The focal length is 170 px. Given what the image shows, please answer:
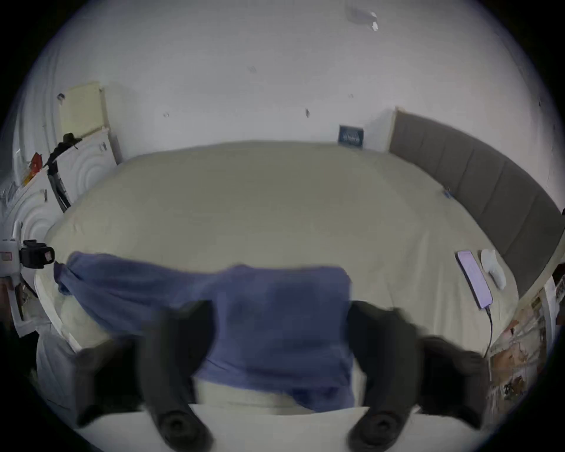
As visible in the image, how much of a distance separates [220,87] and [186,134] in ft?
1.32

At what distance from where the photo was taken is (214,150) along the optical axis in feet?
2.61

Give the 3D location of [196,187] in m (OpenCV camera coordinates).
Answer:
(-0.258, -0.115, 0.450)

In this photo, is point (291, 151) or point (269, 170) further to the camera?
point (291, 151)

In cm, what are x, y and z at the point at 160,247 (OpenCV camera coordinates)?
(-24.3, 4.2, 27.5)

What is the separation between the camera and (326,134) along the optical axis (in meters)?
0.96

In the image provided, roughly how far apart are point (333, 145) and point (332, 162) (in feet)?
1.16

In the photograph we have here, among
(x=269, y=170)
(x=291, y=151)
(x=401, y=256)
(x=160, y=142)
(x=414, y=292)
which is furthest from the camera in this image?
(x=160, y=142)

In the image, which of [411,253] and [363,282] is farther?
[411,253]

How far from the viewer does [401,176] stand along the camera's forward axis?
1.785 ft

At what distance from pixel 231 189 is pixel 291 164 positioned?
257 mm

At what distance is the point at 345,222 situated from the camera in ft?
1.12

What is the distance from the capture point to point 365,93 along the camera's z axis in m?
0.76

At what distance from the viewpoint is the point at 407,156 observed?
2.362 ft

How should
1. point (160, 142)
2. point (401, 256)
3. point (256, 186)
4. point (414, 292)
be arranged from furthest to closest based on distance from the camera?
point (160, 142) > point (256, 186) > point (401, 256) > point (414, 292)

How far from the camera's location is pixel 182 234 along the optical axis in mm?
305

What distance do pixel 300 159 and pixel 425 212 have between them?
489mm

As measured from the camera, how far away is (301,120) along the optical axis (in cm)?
91.3

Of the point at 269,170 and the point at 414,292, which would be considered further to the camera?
the point at 269,170

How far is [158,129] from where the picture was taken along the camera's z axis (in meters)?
0.87

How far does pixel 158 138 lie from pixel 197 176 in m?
0.90

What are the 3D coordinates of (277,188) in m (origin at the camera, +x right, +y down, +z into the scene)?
(-0.013, -0.101, 0.439)

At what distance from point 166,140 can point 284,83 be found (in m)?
0.91
